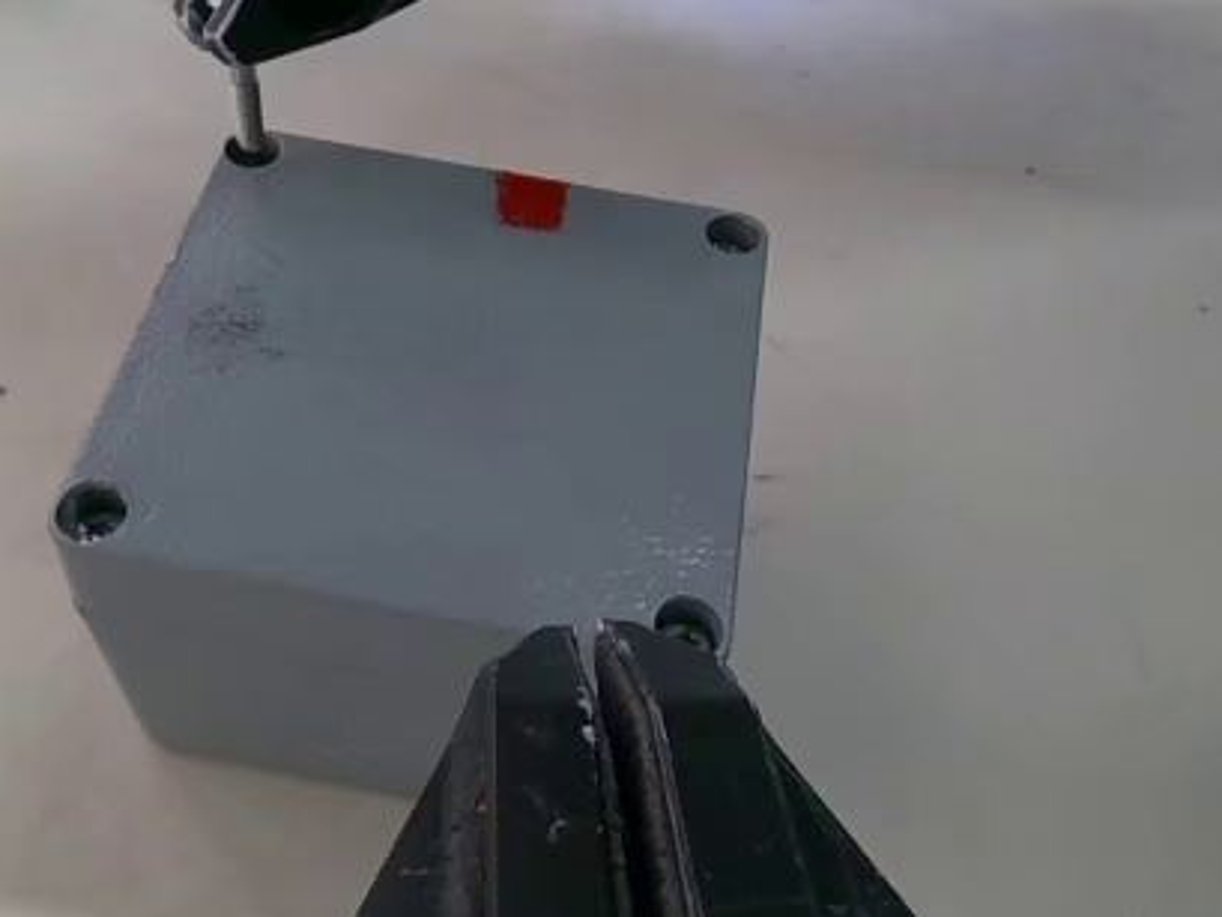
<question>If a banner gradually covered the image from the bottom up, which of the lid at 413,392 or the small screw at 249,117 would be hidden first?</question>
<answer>the lid</answer>
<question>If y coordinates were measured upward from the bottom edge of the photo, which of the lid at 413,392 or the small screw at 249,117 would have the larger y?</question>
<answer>the small screw</answer>
